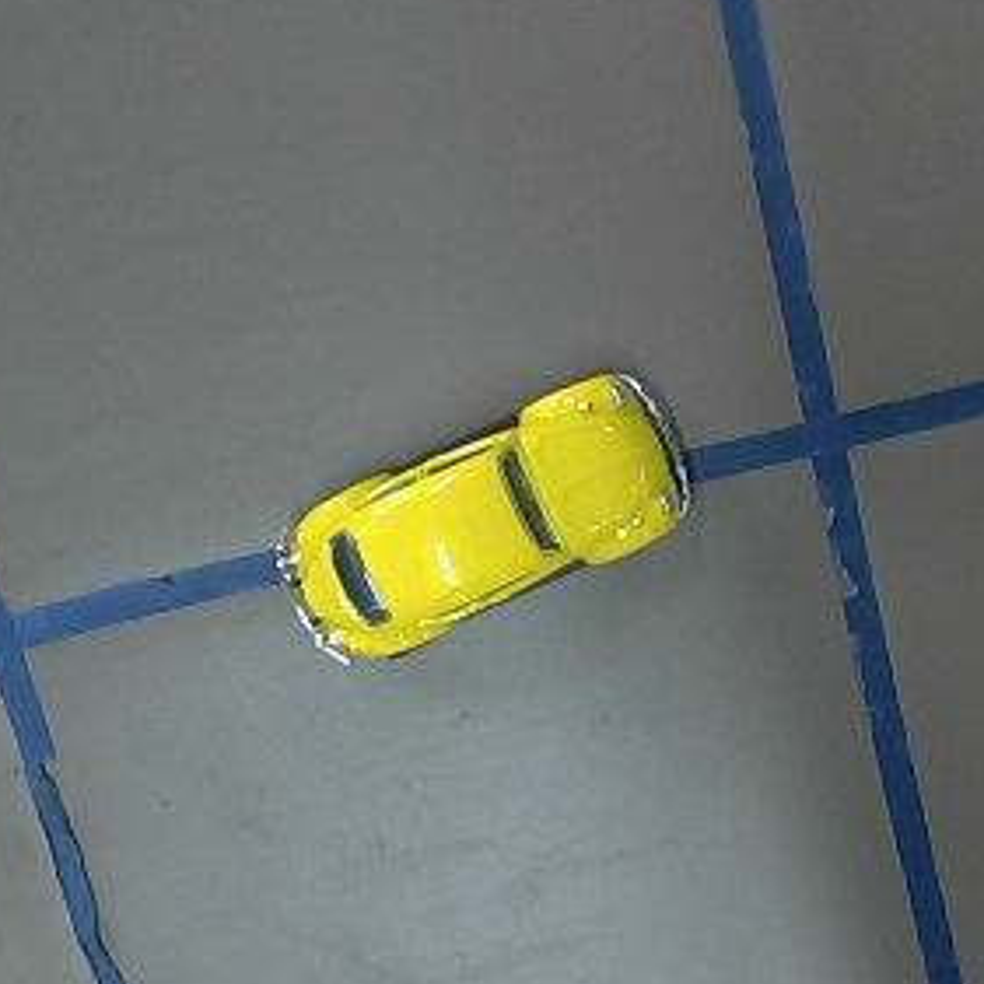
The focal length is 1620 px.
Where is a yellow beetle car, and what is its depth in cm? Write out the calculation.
Location: (576, 484)
Edges: (300, 608), (675, 434)
Apparent size = √((675 - 300)² + (608 - 434)²) = 413 px
Physical size ≈ 10.8 cm
Distance from the camera = focal length · physical size / apparent size = 1620 · 10.8 / 413 = 42.4 cm
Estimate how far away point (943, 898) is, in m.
0.454
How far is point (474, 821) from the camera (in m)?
0.441
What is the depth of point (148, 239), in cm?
40.5
